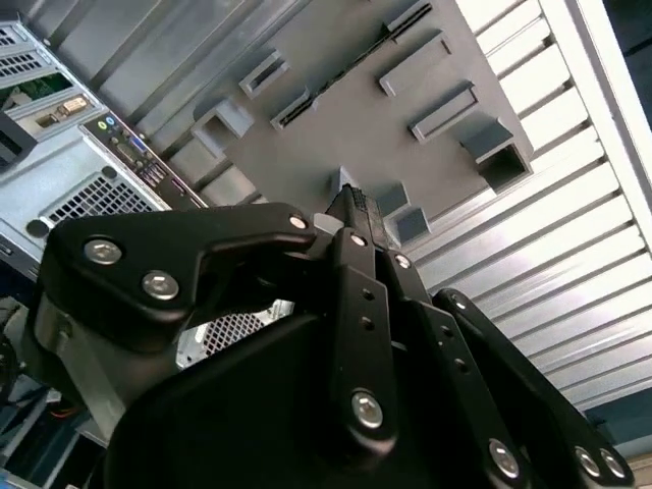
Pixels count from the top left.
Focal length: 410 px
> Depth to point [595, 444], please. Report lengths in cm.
8.6cm or so.
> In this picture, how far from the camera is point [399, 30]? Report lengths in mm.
It's roughly 279mm from the lens.
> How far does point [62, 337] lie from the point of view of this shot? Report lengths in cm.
Roughly 7.7cm.
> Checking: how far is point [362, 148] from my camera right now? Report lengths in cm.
Close to 34.9cm.
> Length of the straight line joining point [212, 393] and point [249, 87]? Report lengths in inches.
The distance is about 11.1in.
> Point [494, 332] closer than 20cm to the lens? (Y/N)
Y
